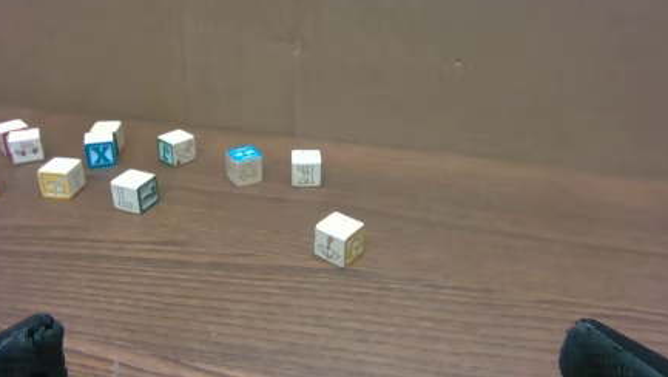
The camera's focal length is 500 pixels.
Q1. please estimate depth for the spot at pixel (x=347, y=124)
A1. 625 millimeters.

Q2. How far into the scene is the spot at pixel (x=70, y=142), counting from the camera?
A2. 615 millimeters.

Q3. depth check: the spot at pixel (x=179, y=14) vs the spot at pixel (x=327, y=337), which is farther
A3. The spot at pixel (x=179, y=14).

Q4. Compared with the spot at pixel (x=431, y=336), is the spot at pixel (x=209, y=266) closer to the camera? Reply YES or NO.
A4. NO.

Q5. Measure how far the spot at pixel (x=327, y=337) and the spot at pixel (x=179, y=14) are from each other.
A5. 450 millimeters.

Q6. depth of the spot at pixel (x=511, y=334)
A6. 357 millimeters.

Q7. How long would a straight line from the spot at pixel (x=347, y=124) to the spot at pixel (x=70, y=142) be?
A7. 348 millimeters.

